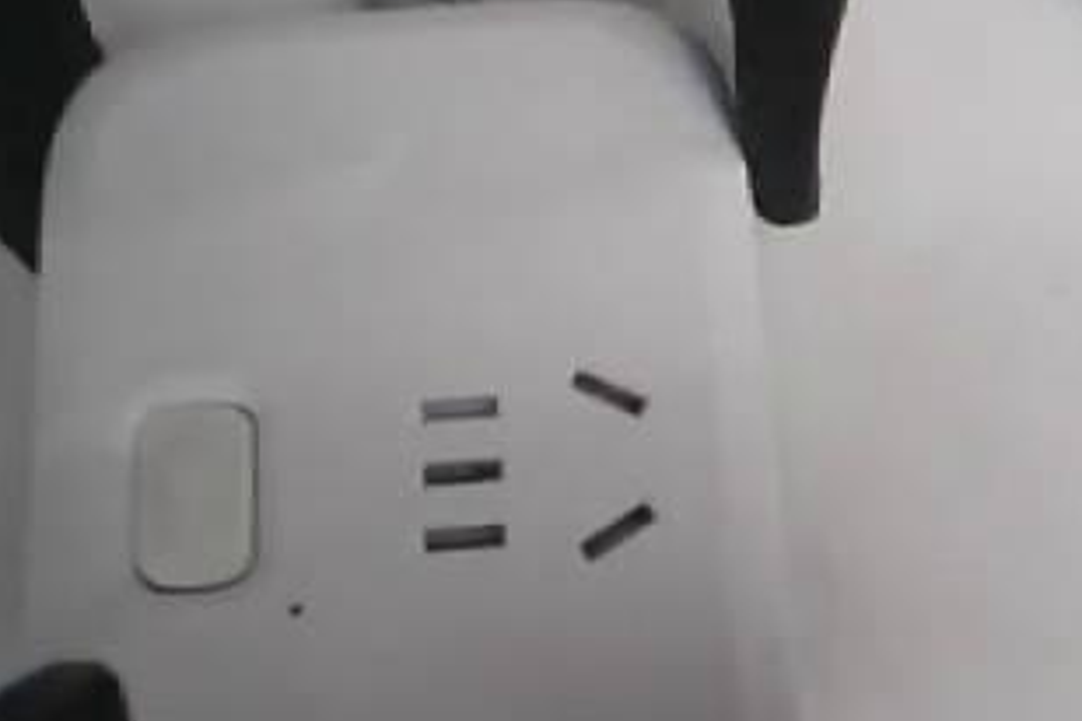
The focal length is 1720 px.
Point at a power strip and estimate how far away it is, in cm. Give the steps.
Position in the image: (442, 684)
Edge pixels: (40, 652), (786, 652)
Apparent span = 786 − 40 = 746 px
True span ≈ 6.7 cm
Distance = focal length × true span ÷ apparent span = 1720 × 6.7 ÷ 746 = 15.4 cm
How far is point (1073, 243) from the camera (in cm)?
19.1
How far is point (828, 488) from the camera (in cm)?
18.5
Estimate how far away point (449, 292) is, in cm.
16.4
